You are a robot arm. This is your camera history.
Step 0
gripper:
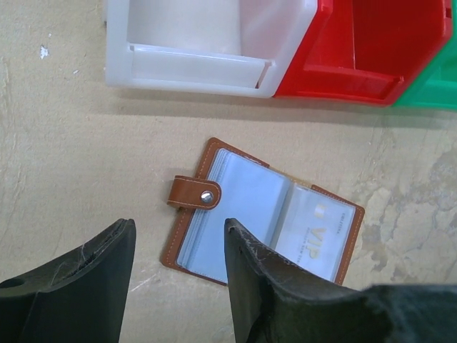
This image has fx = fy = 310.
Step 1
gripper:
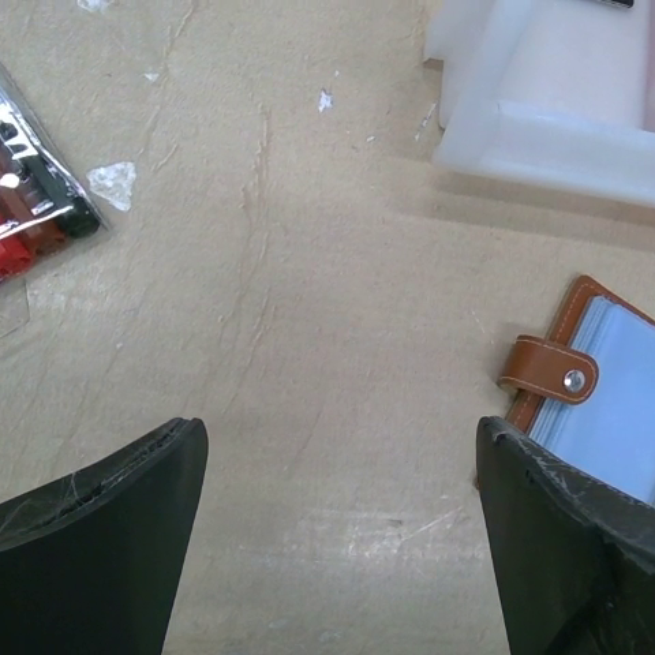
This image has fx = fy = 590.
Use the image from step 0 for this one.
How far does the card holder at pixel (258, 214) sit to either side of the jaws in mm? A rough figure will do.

58 millimetres to the right

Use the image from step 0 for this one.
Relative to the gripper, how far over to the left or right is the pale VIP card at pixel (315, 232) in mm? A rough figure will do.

108 millimetres to the right

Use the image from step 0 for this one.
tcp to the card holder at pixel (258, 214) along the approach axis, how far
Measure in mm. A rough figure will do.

57 millimetres

